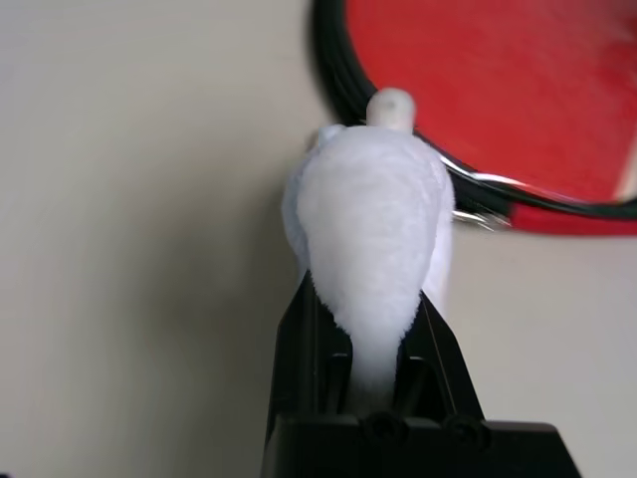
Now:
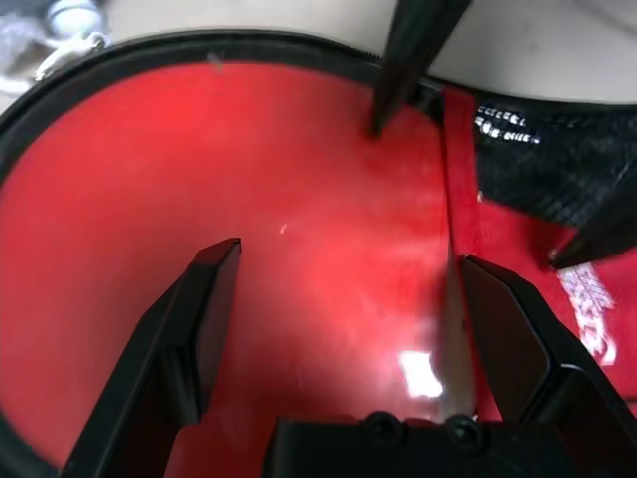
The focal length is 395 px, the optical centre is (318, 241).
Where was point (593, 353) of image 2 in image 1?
out of view
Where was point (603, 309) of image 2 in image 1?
out of view
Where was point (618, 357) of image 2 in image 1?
out of view
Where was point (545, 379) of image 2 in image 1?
on the gripper
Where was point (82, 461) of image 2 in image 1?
on the gripper
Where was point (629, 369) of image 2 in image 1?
out of view
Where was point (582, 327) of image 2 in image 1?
out of view
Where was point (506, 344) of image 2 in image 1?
on the gripper
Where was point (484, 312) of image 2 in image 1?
on the gripper
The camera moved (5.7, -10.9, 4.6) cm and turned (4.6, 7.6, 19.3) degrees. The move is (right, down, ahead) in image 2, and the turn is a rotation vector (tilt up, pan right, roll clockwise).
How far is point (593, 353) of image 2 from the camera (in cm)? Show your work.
Same point in image 1: out of view, so can't triangulate
Depth by eye ~ 14.6 cm
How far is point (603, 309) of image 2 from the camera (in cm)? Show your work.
Same point in image 1: out of view, so can't triangulate
Depth by eye ~ 15.1 cm
